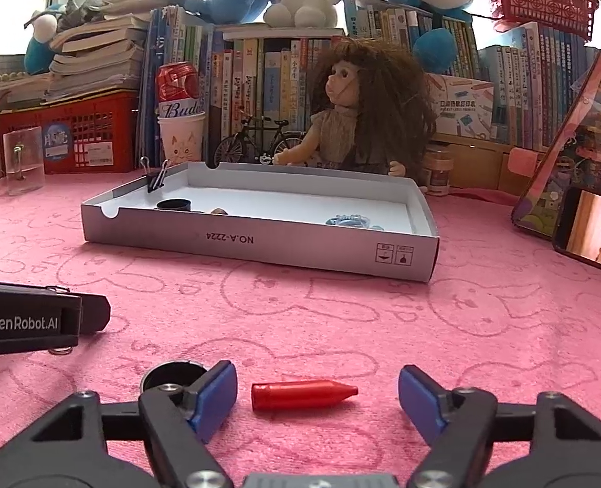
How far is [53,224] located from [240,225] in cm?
24.1

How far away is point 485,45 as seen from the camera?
59.9cm

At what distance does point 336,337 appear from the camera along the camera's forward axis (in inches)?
8.28

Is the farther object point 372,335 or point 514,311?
point 514,311

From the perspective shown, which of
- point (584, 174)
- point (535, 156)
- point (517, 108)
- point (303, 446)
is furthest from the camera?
point (517, 108)

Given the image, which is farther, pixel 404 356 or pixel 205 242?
pixel 205 242

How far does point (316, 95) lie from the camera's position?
56.2 cm

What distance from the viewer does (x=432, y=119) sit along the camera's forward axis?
0.489 meters

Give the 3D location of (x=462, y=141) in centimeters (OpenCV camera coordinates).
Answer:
(25.2, -16.5, 56.5)

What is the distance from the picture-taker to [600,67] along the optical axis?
0.997 feet

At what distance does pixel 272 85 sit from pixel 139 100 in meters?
0.241

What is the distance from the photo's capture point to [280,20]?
609 mm

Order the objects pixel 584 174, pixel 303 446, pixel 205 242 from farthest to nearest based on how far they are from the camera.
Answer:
pixel 584 174
pixel 205 242
pixel 303 446

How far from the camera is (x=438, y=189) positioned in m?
0.544

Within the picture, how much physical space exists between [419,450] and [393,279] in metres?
0.158

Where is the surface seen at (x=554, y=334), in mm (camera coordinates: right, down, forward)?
(160, 55, 205)

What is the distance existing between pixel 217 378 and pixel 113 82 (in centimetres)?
64.3

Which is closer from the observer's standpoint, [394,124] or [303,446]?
[303,446]

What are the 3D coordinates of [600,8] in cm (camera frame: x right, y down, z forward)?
(58.6, -49.5, 50.1)

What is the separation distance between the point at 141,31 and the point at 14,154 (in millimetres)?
308

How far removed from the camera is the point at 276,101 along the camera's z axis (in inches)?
25.41

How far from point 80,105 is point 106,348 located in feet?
2.027

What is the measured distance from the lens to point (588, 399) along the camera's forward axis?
152 mm
